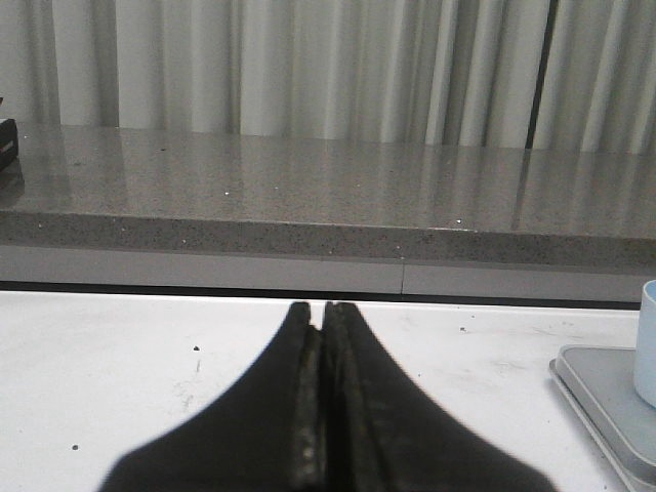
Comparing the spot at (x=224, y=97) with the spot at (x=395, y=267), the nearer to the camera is the spot at (x=395, y=267).
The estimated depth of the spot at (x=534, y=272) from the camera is 60.1 centimetres.
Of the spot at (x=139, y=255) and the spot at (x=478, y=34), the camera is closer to the spot at (x=139, y=255).
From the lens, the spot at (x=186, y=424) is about 6.7 centimetres away.
